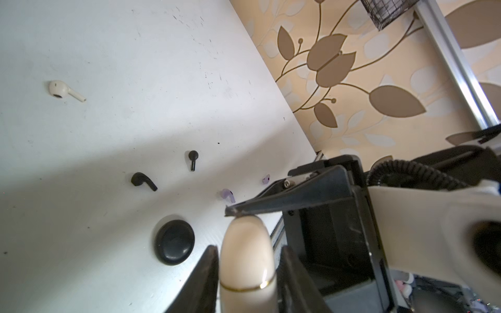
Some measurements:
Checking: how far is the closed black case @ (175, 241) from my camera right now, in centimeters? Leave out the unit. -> 21.3
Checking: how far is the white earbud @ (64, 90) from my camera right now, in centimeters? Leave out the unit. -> 20.2
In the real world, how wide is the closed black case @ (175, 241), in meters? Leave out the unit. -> 0.048
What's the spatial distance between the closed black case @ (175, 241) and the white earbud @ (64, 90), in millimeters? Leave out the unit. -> 209
